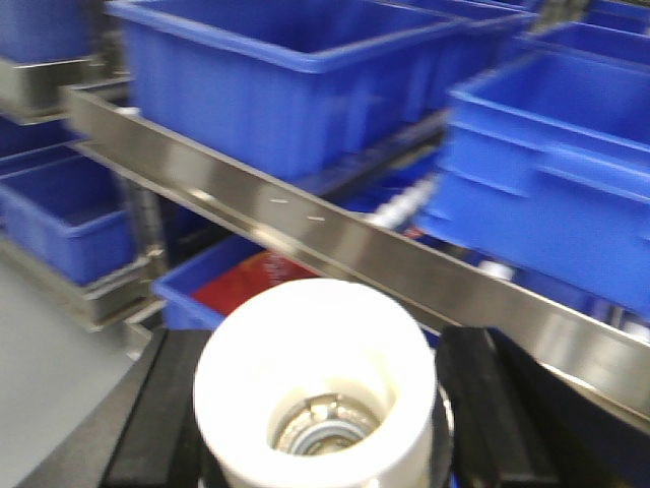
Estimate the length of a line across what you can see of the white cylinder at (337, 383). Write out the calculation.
Physical size: about 4.5 cm
Endpoints: (194, 383), (436, 383)
Size in the image = 436 - 194 = 242 px
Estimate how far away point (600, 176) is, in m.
0.45
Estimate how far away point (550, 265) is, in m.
0.54
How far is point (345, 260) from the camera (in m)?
0.61
